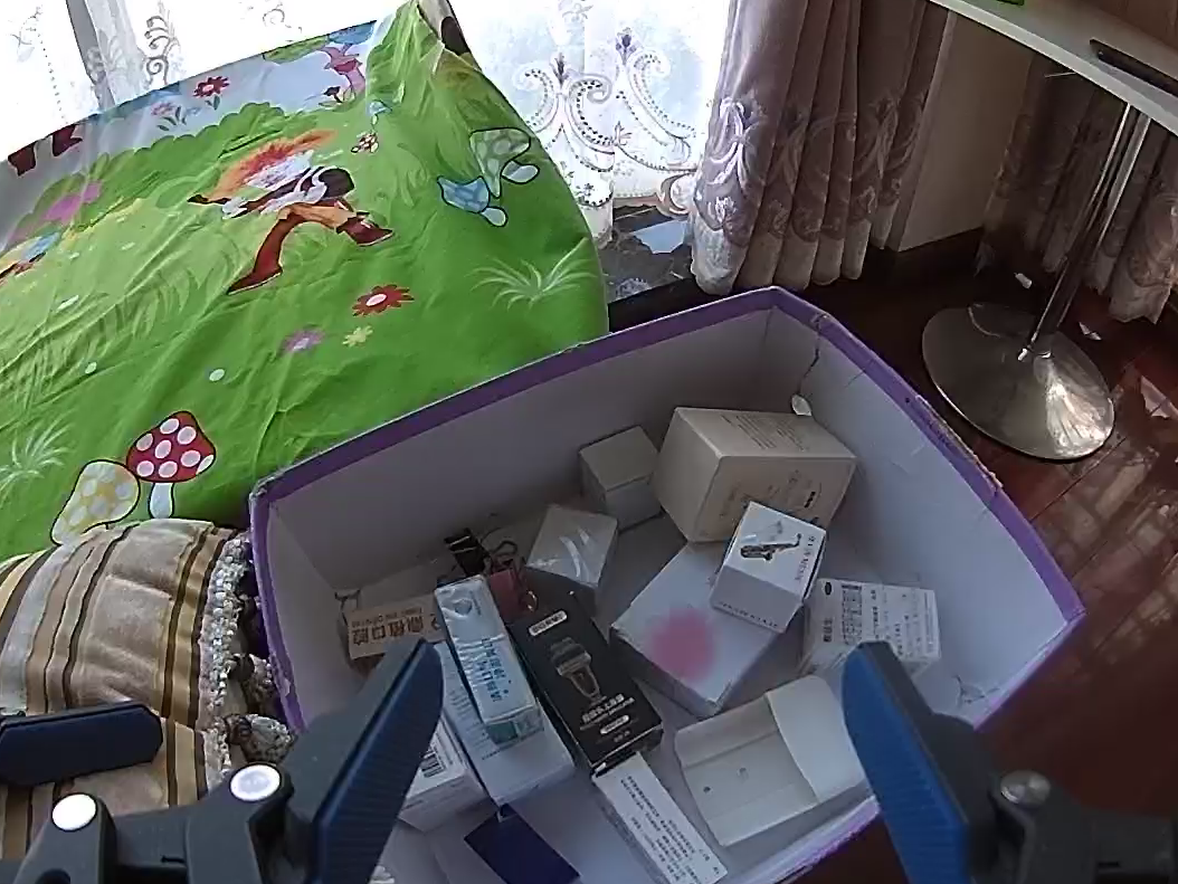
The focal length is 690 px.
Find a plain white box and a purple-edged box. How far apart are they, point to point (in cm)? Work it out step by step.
Plain white box: pixel (767, 567), depth ~ 30.5 cm
Purple-edged box: pixel (369, 506), depth ~ 32.8 cm
Offset in the image plane ~ 19.5 cm
Depth offset = 32.8 - 30.5 = 2.3 cm
Straight-line distance = sqrt(offset in the image plane**2 + depth offset**2) = sqrt(19.5**2 + 2.3**2) = 19.6 cm
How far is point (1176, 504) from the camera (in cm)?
106.3
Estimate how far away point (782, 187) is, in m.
1.030
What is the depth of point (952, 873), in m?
0.065
